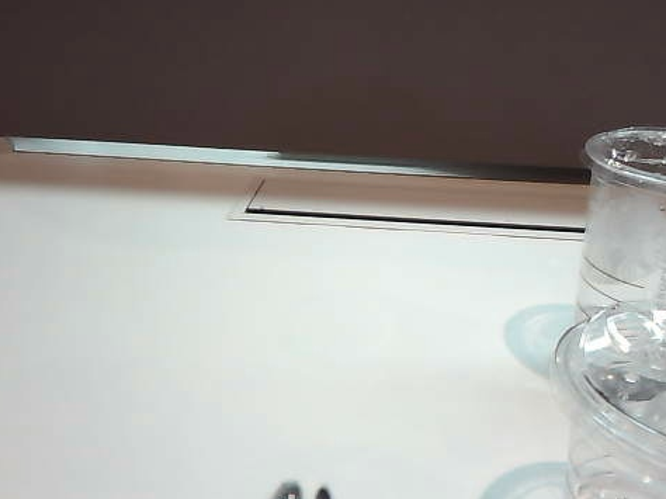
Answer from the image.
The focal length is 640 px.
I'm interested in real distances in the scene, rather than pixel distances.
The vector from the spot at (412, 21) to the spot at (131, 30) has a length of 29 centimeters.
From the look of it, the spot at (412, 21) is 64 centimeters from the camera.
Comparing the spot at (391, 376) and the spot at (333, 175), the smaller distance from the camera belongs to the spot at (391, 376).
The spot at (131, 30) has a depth from the camera of 68 centimeters.
